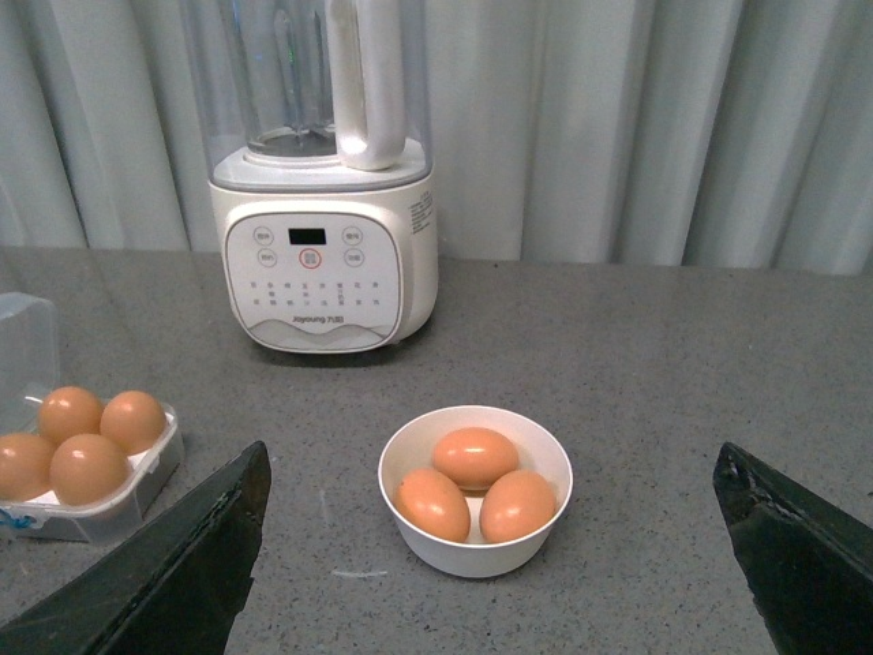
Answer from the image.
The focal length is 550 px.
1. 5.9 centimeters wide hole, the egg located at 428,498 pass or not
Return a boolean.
True
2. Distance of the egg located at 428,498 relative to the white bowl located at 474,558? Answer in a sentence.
I get 4.2 centimeters.
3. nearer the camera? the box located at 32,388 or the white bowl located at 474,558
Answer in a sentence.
It looks like the white bowl is nearer.
